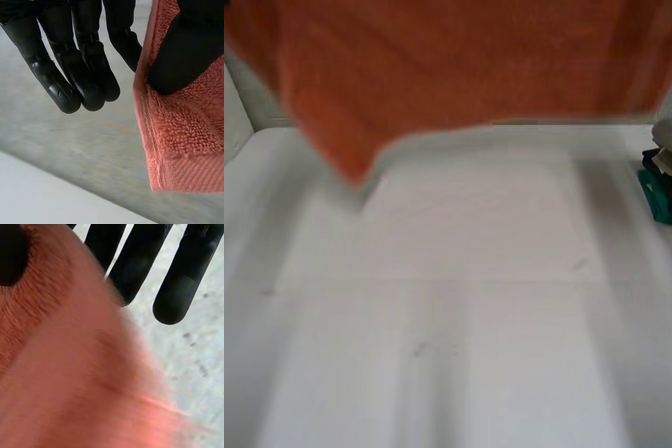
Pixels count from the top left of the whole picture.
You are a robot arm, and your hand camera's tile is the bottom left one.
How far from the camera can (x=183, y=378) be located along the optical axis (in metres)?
0.522

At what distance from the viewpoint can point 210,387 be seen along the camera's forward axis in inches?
21.10

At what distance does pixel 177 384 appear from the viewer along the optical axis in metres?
0.516

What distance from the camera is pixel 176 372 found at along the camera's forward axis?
0.520 meters

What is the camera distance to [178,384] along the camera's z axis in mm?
517

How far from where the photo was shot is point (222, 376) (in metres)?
0.548

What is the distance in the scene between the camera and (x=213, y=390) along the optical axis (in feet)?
1.761

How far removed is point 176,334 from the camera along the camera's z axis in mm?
533
